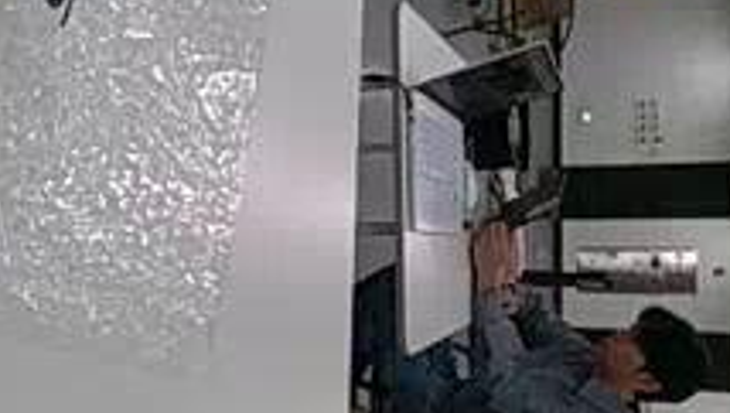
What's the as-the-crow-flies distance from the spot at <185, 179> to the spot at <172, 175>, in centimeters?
1.2
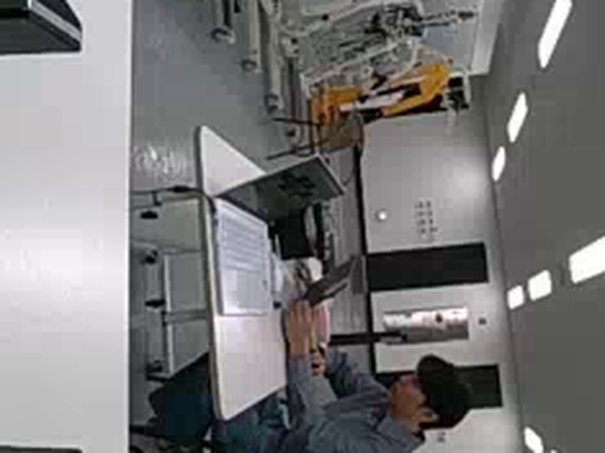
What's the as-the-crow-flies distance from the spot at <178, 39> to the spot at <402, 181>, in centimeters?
484.9
